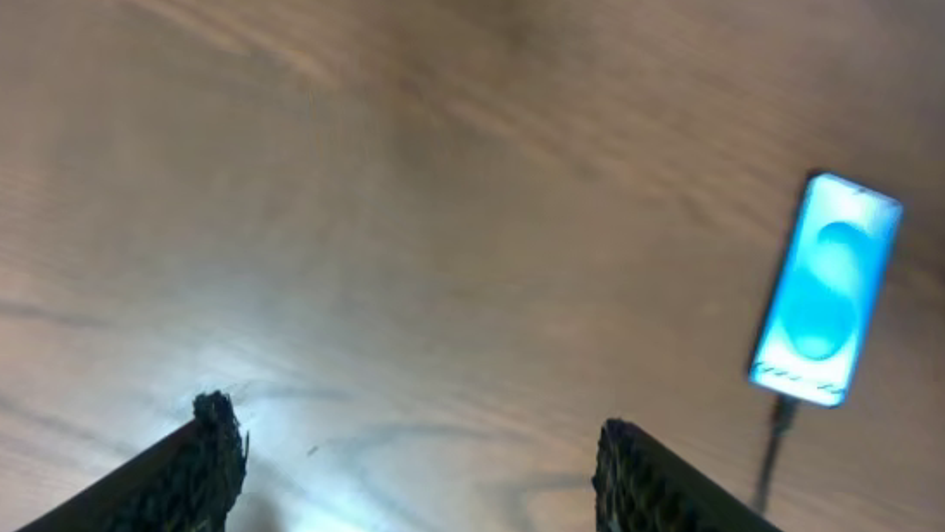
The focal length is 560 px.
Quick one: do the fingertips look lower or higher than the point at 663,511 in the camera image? higher
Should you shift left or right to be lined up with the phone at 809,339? right
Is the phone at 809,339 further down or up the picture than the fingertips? up
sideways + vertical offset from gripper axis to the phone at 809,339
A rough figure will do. 11in right, 6in down
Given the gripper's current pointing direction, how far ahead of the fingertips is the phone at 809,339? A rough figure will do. 10in
